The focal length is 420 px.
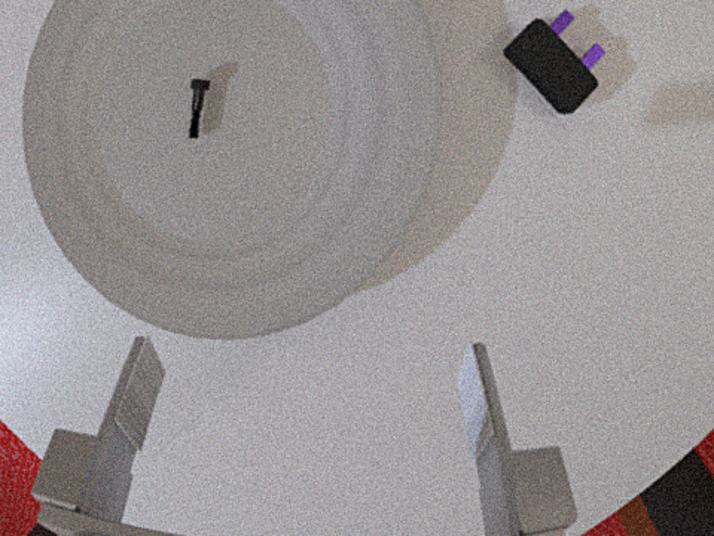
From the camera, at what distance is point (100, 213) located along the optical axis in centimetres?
21.2

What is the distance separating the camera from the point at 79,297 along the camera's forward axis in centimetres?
24.3

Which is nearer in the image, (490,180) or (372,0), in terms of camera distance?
(372,0)

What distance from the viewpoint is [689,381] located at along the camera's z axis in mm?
222

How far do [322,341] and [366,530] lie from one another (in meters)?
0.175

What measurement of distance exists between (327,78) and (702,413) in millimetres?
342

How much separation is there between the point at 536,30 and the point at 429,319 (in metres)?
0.155

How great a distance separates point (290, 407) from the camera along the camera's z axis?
9.89 inches

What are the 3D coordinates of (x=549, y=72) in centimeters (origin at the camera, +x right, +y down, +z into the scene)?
(8.8, -8.7, 16.2)

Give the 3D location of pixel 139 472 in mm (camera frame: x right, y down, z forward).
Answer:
(-183, 176, 294)

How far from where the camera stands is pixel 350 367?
0.237m

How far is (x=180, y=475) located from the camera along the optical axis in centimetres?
28.7

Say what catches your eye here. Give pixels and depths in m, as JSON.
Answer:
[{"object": "plate", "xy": [259, 167], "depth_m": 0.202}, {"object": "bolt", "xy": [197, 104], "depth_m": 0.186}, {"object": "charger", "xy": [554, 63], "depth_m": 0.161}]

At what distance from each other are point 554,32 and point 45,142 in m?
0.280

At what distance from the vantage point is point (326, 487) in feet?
0.894

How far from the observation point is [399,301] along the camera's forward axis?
0.728ft

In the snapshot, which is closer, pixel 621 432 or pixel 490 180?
pixel 490 180
